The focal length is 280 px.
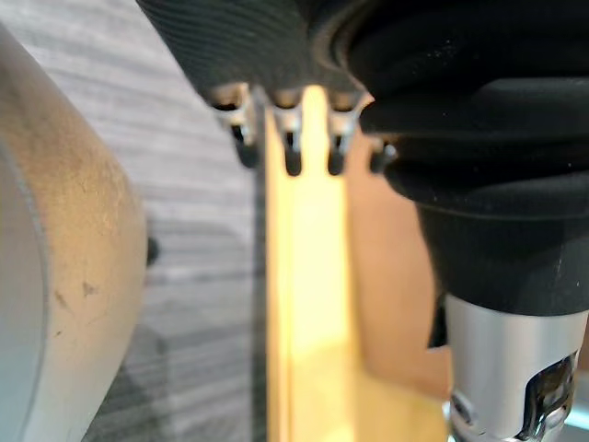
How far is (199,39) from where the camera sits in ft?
0.248

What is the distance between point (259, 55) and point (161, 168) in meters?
0.542

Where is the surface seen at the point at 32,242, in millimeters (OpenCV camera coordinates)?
(-74, 3, 75)

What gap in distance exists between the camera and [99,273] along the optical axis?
0.341 ft

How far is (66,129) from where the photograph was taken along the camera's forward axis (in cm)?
9.6

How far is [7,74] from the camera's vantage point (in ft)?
0.237

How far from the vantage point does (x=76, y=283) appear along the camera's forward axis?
0.091 metres

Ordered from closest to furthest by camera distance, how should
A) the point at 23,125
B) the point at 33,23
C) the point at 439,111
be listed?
the point at 439,111 → the point at 23,125 → the point at 33,23

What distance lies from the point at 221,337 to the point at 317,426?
25.1 cm

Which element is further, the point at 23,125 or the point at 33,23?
the point at 33,23

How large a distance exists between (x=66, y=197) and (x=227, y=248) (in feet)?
1.760

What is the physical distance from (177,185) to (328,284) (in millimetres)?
360

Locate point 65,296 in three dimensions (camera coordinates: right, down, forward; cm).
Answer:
(-7.3, 2.0, 8.6)

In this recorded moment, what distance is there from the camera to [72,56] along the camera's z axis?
0.481 meters

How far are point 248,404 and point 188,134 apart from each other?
1.945 feet

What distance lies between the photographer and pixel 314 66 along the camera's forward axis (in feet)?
0.284

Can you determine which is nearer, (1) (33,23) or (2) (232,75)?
(2) (232,75)

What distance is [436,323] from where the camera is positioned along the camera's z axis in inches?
2.97

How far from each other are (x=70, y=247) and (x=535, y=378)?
5.11 inches

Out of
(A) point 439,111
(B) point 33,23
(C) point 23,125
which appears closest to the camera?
(A) point 439,111

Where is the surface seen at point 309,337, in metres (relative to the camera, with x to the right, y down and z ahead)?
(0.013, 0.184, 0.478)

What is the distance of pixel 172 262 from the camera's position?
54.1 centimetres

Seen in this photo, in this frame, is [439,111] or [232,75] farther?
[232,75]
